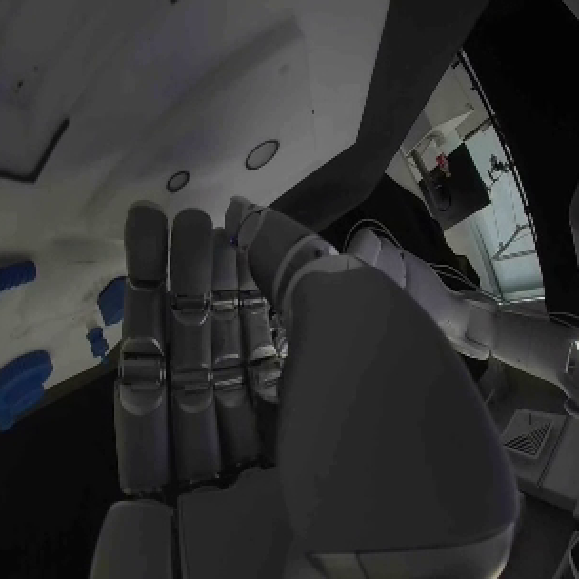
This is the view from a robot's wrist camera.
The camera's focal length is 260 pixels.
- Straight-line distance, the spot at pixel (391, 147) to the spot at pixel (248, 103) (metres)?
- I get 0.291 m.
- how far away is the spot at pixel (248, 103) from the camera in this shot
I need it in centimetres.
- Its depth is about 9.9 cm.
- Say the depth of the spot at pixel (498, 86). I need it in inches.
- Estimated at 29.6 in.
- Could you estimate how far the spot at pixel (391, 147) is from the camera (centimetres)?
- I'd estimate 32.3 cm.
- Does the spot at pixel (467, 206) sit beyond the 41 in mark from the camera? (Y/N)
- Y
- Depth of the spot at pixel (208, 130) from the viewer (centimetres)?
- 9.9 cm.
